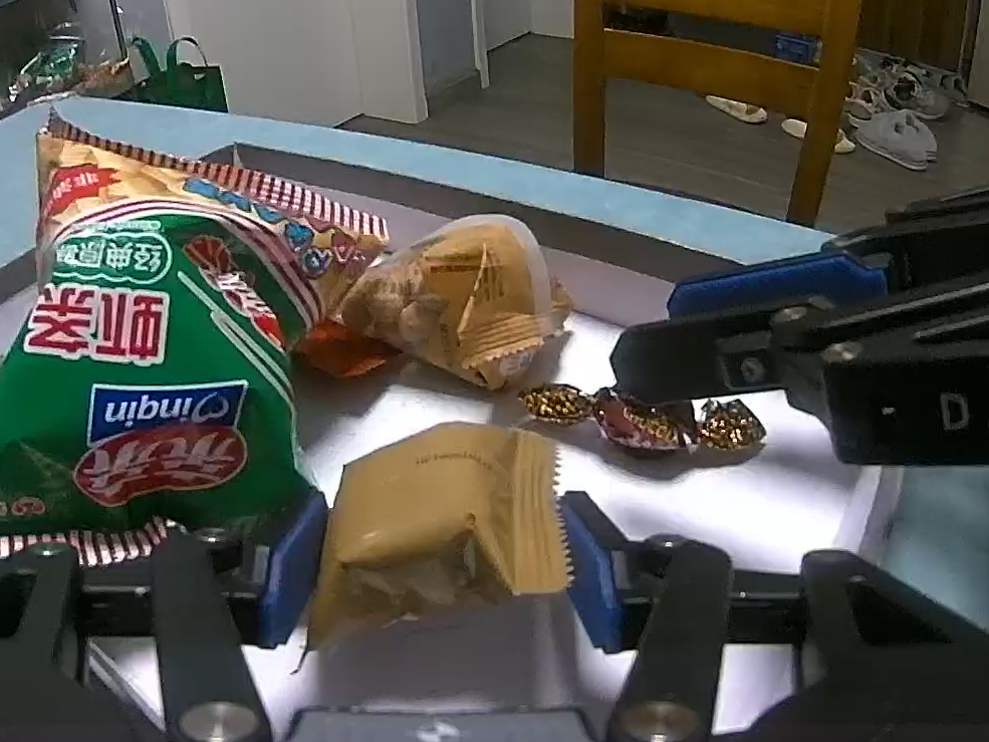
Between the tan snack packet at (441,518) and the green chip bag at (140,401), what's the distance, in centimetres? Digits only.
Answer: 6.9
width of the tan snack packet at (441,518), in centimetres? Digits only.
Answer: 4.5
